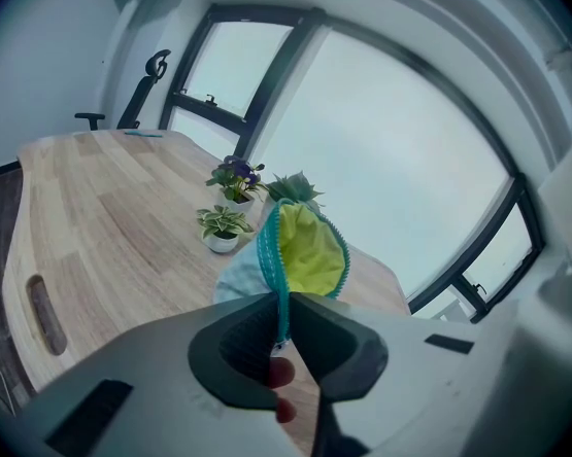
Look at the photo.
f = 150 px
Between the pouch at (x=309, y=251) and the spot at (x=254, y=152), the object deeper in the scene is the spot at (x=254, y=152).
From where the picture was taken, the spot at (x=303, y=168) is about 93 cm away.
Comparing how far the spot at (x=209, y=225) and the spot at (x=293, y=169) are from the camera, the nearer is the spot at (x=209, y=225).
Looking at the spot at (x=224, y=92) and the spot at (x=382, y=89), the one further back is the spot at (x=224, y=92).
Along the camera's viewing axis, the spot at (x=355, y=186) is 87 cm out.
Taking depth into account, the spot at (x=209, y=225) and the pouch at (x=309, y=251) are 18 cm apart.
